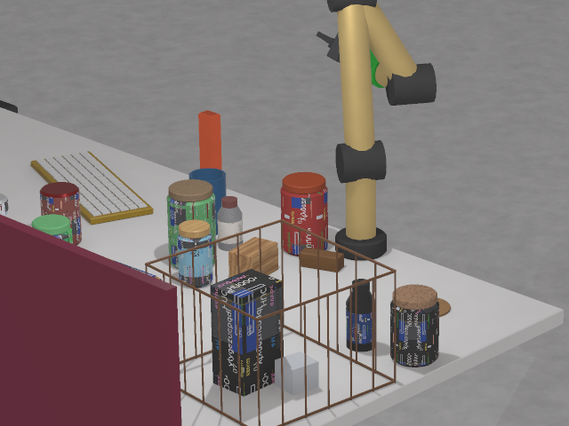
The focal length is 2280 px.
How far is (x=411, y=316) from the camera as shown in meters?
3.746

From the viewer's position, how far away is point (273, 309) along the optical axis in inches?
145.30

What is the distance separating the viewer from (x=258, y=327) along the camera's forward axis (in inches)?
144.72

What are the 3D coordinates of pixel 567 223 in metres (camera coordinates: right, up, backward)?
(0.780, -0.028, -6.267)

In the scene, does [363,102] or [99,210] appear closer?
[363,102]

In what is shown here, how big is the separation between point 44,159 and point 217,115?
111.8cm

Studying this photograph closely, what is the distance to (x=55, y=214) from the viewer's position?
4254mm

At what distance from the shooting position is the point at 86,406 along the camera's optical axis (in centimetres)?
348.0

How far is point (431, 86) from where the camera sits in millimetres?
4182

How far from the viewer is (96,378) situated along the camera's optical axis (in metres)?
3.441

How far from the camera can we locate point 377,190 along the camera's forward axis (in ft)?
21.389

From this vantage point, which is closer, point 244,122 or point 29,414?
point 29,414

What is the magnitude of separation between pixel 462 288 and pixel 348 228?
0.865 feet

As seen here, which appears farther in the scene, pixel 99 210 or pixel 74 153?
pixel 74 153

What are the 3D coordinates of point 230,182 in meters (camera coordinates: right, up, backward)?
(-0.156, 0.089, -6.596)

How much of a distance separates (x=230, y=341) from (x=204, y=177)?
738mm

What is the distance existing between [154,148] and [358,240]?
272.1 cm
